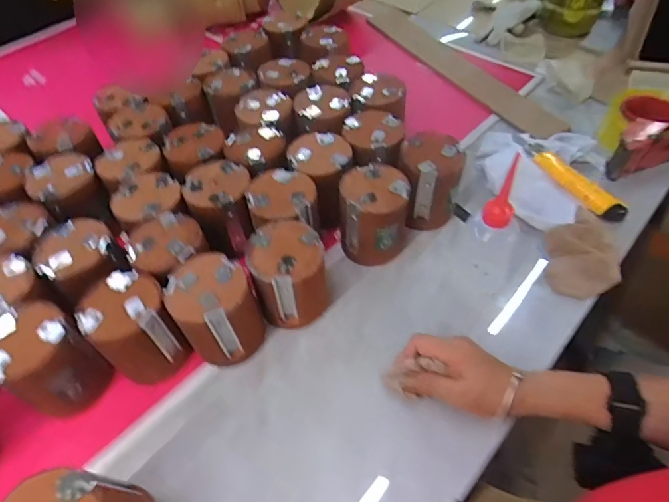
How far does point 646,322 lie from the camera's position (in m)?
0.83

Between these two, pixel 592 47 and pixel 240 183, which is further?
pixel 592 47

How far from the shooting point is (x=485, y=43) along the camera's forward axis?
92.9cm

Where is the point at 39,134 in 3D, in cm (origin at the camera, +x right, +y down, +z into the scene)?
(-39.6, -15.6, 60.5)

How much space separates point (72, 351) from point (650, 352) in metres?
1.18

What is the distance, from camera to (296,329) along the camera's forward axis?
513 millimetres

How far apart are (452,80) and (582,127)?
0.801ft

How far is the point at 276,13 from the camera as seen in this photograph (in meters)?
1.04

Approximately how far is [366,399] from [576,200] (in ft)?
1.28

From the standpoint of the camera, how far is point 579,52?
0.89m

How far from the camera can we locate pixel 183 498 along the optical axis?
1.340 feet

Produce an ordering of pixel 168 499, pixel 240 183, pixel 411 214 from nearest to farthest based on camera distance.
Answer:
pixel 168 499, pixel 240 183, pixel 411 214

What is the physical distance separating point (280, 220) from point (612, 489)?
0.36 m

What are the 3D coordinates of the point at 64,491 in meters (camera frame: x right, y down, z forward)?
(-0.182, 0.161, 0.300)

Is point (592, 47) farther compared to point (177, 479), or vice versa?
point (592, 47)

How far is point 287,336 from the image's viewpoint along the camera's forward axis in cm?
51.1

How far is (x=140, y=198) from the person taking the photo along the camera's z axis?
516 mm

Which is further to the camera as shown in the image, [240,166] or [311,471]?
[240,166]

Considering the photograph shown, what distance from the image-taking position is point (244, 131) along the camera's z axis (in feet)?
2.04

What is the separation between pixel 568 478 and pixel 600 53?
94.0 centimetres

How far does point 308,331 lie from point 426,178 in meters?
0.23

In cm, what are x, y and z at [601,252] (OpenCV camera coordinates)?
(31.5, 0.2, 52.7)

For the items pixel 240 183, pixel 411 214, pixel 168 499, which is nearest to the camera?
pixel 168 499
